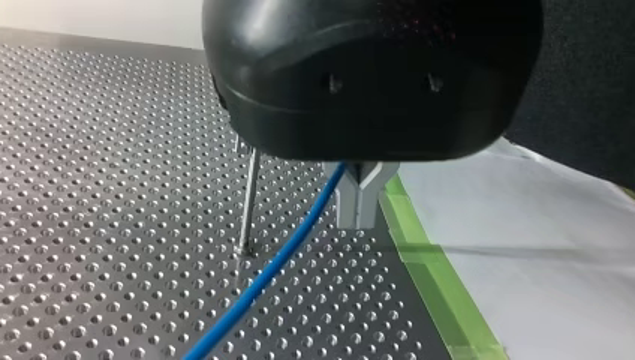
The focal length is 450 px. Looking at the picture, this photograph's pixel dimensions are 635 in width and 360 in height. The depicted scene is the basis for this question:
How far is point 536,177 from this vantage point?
2.129 ft

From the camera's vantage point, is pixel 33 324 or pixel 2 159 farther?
pixel 2 159

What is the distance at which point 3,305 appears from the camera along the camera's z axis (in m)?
0.320

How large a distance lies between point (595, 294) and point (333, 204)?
0.926 ft

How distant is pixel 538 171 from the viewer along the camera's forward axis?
0.665m

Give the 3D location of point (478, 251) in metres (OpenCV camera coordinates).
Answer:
(0.164, 0.060, 0.481)

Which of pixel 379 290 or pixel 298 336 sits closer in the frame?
pixel 298 336

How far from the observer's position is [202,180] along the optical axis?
0.476 metres

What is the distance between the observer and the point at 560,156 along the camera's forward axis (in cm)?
72.5

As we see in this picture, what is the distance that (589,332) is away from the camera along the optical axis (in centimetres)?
42.1

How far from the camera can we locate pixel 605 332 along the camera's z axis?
426 mm

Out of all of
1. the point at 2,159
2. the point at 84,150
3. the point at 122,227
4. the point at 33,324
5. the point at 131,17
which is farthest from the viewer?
the point at 131,17

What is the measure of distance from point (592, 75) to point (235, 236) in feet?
1.833

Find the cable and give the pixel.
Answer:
(279, 260)

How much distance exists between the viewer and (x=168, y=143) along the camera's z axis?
0.520 metres

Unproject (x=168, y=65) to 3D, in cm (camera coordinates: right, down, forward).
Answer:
(-22.9, -19.1, 67.7)

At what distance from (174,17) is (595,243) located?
0.705 m

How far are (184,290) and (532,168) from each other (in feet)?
1.739
